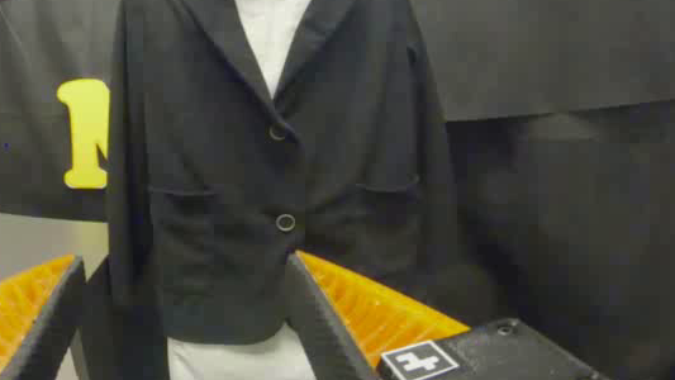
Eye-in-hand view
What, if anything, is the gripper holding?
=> The gripper doesn't appear to be holding anything.
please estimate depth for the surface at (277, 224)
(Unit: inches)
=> About 18.9 in
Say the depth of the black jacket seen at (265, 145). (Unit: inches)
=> About 18.4 in
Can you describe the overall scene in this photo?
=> A dark, buttoned jacket hangs over a white garment in front of dark sheets of material. A yellow letter-like shape is on the dark backdrop to the left. Two orange and black gripper fingers reach in from the bottom of the view.
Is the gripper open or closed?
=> The gripper is open.
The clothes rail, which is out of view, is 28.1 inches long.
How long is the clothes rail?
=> 28.1 inches
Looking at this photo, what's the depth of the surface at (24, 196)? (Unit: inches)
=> About 31.8 in
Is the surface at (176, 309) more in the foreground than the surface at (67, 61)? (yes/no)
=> Yes
